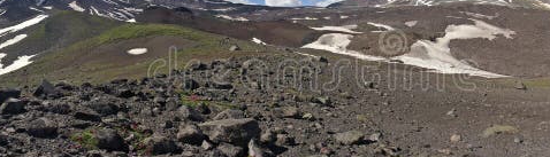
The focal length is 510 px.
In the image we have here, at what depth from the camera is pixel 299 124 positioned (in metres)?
24.9

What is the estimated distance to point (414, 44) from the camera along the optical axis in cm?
7547

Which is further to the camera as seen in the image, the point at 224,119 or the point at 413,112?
the point at 413,112

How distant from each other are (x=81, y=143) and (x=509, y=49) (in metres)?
71.9

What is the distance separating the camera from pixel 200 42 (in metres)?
72.1

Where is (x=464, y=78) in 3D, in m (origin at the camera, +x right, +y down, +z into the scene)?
(20.21, 0.03, 52.60)

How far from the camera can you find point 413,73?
51179 millimetres

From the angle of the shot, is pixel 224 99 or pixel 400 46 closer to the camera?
pixel 224 99

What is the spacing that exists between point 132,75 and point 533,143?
38056 millimetres

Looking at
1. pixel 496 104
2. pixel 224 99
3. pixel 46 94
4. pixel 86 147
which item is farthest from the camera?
pixel 496 104

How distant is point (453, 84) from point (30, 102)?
3749 cm

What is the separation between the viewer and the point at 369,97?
117ft

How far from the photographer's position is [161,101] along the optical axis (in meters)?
24.5

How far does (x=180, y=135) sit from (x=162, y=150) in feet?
4.71

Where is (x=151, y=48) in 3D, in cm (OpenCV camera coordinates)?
(-1724, -424, 7296)

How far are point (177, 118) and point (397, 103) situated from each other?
1763 centimetres

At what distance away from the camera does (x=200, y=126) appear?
2017cm

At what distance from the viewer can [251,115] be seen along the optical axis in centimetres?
2563

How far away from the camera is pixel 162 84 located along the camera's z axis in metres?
31.4

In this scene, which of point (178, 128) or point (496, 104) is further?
point (496, 104)

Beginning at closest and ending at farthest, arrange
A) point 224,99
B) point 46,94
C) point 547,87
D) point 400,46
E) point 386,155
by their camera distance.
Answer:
point 386,155
point 46,94
point 224,99
point 547,87
point 400,46

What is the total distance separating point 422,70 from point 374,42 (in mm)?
20851

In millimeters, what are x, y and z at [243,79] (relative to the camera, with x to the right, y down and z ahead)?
(-2217, 72, 36636)
